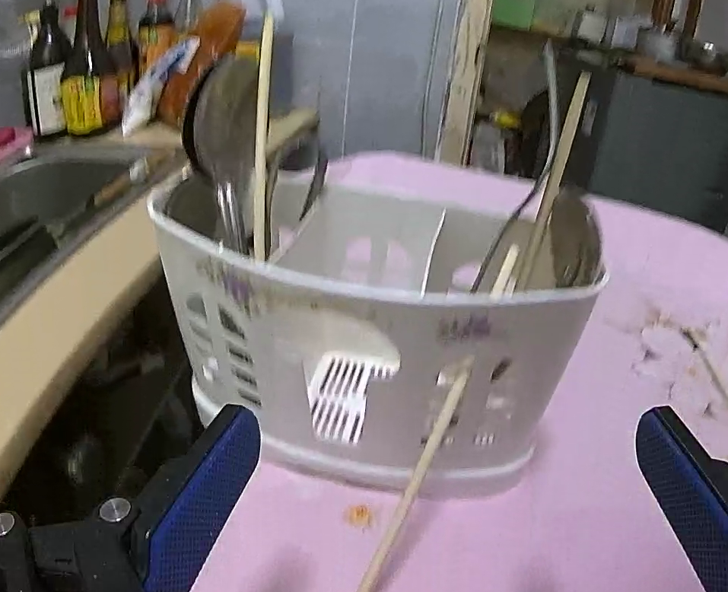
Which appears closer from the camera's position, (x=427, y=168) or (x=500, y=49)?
(x=427, y=168)

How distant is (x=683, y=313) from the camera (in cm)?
34.4

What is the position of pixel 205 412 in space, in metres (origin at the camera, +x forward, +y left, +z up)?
(0.236, 0.086, -0.062)

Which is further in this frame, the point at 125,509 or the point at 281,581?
the point at 281,581

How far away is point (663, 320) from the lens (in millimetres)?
335

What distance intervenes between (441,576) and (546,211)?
164 millimetres

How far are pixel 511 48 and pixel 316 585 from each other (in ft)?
6.636

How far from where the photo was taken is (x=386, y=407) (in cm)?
17.9

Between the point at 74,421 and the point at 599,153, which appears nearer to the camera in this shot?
the point at 74,421

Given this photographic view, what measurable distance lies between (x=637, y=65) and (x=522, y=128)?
75.4 centimetres

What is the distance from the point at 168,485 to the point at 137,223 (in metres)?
0.384

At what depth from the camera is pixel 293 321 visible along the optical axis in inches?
6.36

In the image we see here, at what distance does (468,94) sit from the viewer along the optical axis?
0.685 m

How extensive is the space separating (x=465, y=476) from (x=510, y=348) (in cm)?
8.3

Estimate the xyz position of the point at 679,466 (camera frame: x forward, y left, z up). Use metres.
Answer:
(0.075, -0.063, -0.036)

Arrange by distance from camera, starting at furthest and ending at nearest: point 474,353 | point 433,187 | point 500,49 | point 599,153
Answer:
1. point 500,49
2. point 599,153
3. point 433,187
4. point 474,353

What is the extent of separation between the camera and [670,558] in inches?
6.65

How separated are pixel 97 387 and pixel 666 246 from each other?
79.1cm

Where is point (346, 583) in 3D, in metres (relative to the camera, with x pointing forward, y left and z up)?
(0.177, 0.013, -0.124)

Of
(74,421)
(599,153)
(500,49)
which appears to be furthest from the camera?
(500,49)

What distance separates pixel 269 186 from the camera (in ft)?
0.657

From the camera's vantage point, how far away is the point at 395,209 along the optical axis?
208mm

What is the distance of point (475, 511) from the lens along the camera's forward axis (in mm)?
207
